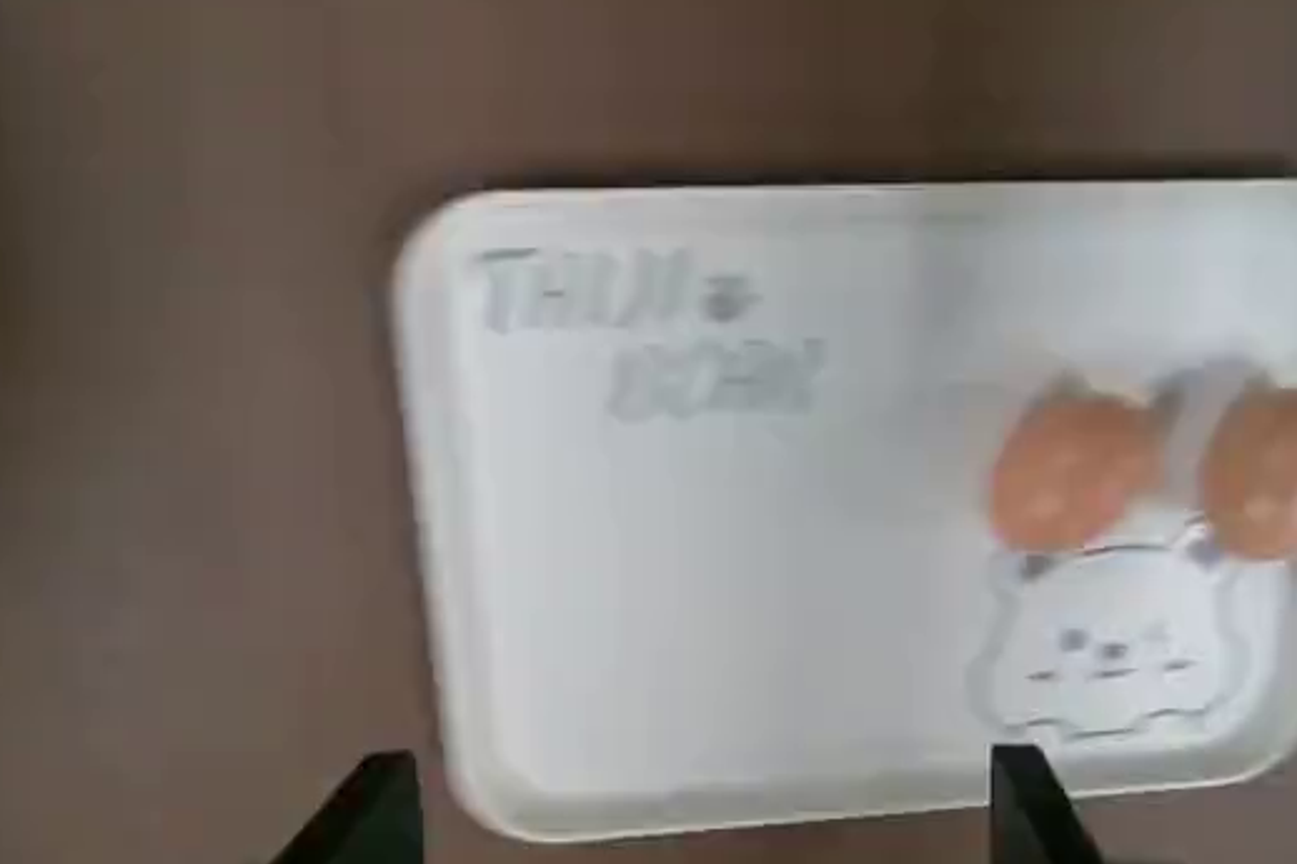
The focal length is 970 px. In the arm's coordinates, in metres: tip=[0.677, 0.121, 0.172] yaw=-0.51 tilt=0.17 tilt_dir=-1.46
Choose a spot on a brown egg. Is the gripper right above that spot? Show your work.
Brown egg: pixel (1278, 464)
Going straight down, the gripper lands at: (690, 455)
Error right in the image: about 0.186 m
Error up in the image: about -0.003 m
Image right, in the arm's axes = (cos(yaw), sin(yaw)) = (cos(-0.51), sin(-0.51)) = (0.873, -0.488)
Image up, in the arm's axes = (-sin(yaw), cos(yaw)) = (0.488, 0.873)
Move = error right * image right + error up * image up = 0.186 * (0.873, -0.488) + (-0.003) * (0.488, 0.873) = (0.161, -0.093) m
New position = tip + move = (0.677, 0.121) + (0.161, -0.093) = (0.838, 0.028) m
Length of the move = sqrt(0.161^2 + (-0.093)^2) = 0.186 m
Lined up (within 0.02 m)? 0.186 >= 0.02, so no
